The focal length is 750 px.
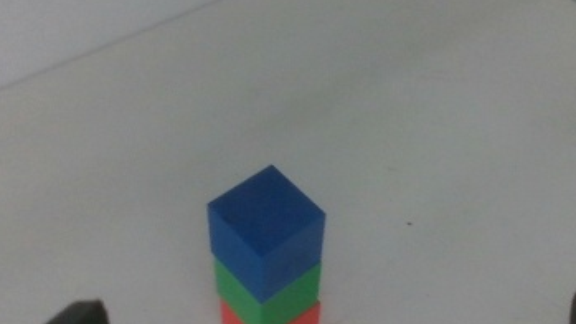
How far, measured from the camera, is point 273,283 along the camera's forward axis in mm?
450

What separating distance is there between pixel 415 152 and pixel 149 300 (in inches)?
11.03

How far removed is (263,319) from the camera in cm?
47.6

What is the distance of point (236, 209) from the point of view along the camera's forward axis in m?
0.44

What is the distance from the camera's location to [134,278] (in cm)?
60.1

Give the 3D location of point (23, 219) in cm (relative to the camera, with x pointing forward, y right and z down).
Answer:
(64.0, -22.1, 4.8)

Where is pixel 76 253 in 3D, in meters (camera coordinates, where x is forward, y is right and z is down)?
(0.618, -0.171, 0.074)

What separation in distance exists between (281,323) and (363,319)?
0.10 meters

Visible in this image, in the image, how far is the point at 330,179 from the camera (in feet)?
2.25

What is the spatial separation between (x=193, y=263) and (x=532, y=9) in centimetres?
49.7

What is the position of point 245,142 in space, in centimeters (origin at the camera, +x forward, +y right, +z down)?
(71.4, -4.1, -1.8)

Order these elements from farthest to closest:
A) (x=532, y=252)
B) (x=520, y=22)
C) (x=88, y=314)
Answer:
1. (x=520, y=22)
2. (x=532, y=252)
3. (x=88, y=314)

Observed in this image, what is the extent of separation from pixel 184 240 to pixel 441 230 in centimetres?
21.9

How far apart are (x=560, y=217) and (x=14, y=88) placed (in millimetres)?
527

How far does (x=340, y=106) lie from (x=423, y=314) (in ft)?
0.82

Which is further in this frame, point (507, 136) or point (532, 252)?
point (507, 136)

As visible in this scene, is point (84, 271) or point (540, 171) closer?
point (84, 271)

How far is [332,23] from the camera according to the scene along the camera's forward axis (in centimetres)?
83.7

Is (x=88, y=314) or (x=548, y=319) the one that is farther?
(x=548, y=319)

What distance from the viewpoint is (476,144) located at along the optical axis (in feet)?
2.31

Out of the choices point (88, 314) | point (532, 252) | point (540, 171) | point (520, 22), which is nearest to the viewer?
point (88, 314)

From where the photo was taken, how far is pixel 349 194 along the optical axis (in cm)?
67.4

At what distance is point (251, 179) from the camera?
457 mm
